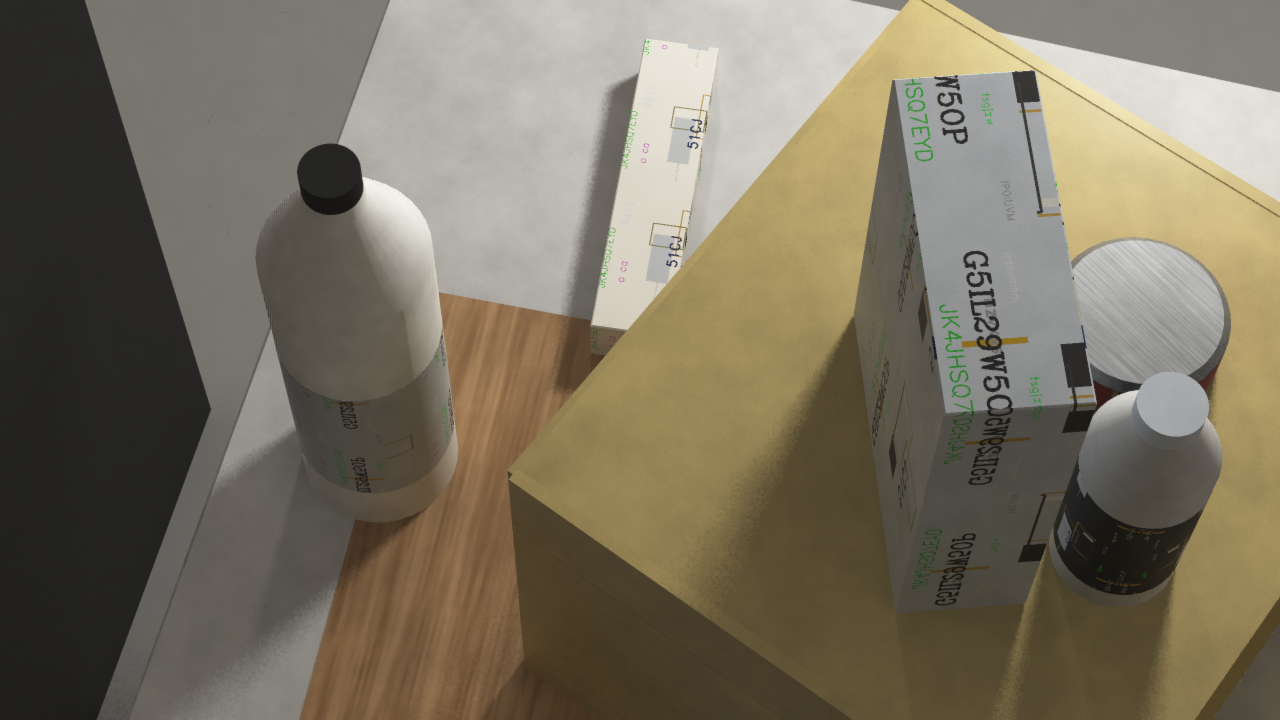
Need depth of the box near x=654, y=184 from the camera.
1.57 m

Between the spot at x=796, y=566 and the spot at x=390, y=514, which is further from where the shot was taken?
The spot at x=390, y=514

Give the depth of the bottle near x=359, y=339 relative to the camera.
1.32 m

